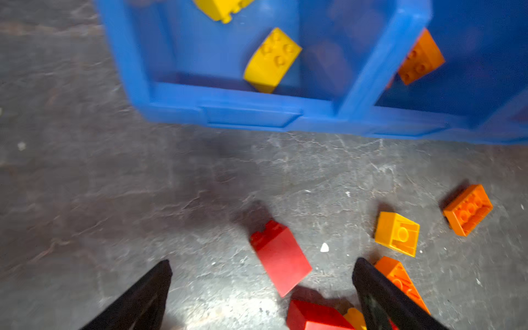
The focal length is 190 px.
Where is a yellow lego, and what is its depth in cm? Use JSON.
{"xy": [272, 60], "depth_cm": 17.5}
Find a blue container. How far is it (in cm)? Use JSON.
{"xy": [182, 55], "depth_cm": 17.4}
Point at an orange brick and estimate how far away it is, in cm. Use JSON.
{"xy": [466, 211], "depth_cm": 22.6}
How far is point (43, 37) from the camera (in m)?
0.153
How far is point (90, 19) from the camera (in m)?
0.163
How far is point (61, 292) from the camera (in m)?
0.134
